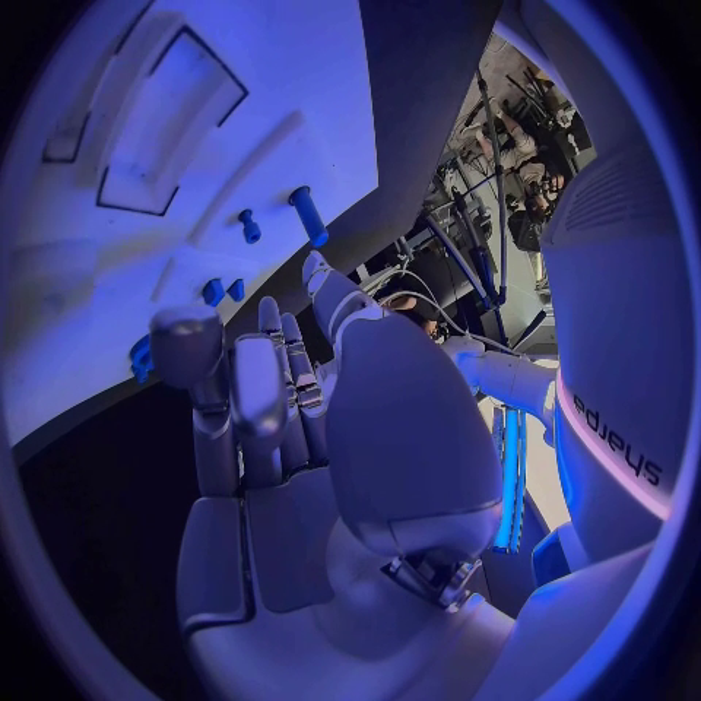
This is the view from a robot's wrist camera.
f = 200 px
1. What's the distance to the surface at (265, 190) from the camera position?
12.4 cm
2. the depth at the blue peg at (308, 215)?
14.6 cm
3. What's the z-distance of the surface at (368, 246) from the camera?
49.2 cm
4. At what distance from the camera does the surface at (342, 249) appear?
39.5 cm
